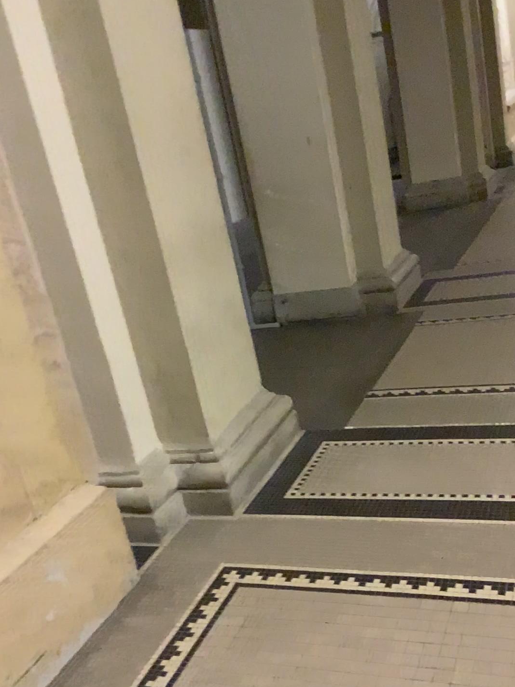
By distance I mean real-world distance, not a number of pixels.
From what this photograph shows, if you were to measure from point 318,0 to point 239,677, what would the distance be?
13.2 feet

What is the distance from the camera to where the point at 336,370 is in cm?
421

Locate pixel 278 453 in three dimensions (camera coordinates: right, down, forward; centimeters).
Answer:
(9, 46, 318)

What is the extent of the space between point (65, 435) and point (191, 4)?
1.72 metres

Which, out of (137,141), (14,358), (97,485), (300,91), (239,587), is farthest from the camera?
(300,91)

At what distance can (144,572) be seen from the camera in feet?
8.37

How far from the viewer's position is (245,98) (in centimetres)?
495

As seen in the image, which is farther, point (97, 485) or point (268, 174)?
point (268, 174)

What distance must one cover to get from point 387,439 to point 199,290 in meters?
1.00

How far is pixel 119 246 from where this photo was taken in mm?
2722

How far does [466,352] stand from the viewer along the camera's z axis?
402 cm

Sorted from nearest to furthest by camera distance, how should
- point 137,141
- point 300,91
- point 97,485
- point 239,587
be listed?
point 239,587, point 137,141, point 97,485, point 300,91

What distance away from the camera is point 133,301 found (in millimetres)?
2789

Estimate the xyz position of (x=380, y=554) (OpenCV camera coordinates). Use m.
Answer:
(0.39, 0.67, 2.39)

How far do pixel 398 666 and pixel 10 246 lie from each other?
151 cm

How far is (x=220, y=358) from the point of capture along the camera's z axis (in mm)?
3047

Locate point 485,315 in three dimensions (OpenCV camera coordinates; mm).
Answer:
(1369, -167, 4587)

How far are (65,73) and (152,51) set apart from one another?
29 centimetres

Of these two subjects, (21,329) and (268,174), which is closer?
(21,329)

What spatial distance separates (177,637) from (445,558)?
0.83m

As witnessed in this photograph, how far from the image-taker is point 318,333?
4.97m

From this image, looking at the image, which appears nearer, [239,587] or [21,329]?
[21,329]

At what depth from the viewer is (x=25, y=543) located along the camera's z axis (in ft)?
6.87
